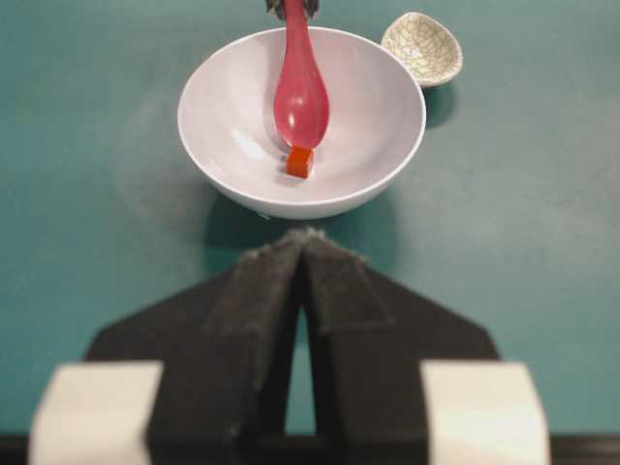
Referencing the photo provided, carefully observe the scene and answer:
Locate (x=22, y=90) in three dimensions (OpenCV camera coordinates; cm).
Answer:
(-21.5, -10.8, 47.8)

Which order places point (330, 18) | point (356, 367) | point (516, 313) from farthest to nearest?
point (330, 18) > point (516, 313) > point (356, 367)

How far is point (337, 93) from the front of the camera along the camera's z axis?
17.02 inches

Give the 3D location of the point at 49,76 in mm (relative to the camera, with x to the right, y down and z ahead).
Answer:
(-198, -121, 487)

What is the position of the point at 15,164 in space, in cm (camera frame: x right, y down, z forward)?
(-20.2, -4.6, 43.6)

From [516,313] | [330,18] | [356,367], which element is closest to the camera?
[356,367]

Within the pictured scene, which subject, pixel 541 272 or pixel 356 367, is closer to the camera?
pixel 356 367

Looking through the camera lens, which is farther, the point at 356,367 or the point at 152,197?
the point at 152,197

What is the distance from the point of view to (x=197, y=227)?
0.40 metres

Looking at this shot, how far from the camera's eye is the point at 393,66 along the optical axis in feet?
1.29

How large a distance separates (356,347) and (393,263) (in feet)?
1.02

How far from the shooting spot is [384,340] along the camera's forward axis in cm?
8.0

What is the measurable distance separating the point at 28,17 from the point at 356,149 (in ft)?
1.05

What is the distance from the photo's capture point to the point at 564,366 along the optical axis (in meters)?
0.35

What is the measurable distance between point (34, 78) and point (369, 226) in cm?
29.2

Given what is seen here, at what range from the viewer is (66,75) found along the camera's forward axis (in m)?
0.49

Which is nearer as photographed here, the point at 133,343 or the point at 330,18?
the point at 133,343

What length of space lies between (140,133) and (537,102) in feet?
0.98

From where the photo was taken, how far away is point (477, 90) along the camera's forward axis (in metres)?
0.47

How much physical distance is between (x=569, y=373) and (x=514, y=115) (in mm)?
201

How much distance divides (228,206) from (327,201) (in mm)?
108

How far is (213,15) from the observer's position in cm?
52.8

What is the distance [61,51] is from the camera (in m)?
0.50
